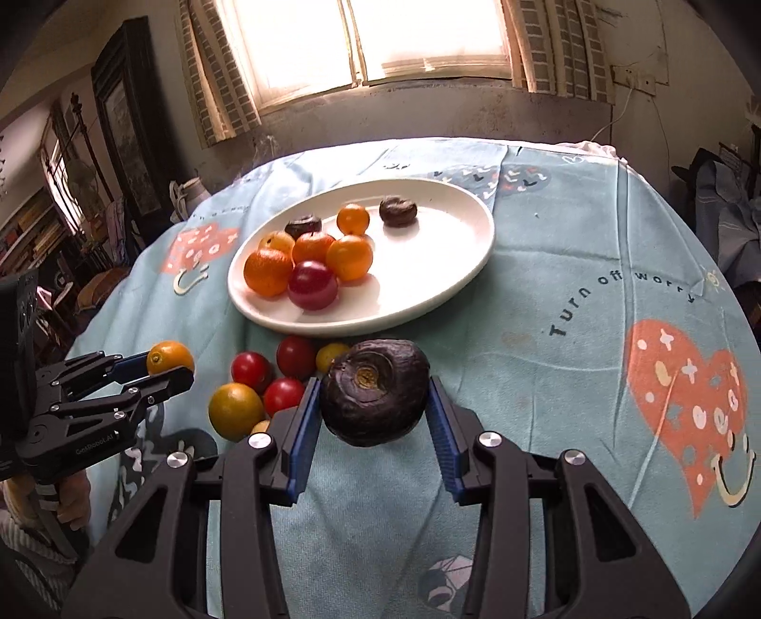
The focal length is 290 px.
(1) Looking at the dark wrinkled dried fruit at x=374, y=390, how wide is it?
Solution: roughly 0.041 m
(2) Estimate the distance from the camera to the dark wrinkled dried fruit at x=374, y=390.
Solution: Roughly 0.106 m.
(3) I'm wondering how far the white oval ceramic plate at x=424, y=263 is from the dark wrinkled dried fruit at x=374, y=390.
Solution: The distance is about 0.171 m.
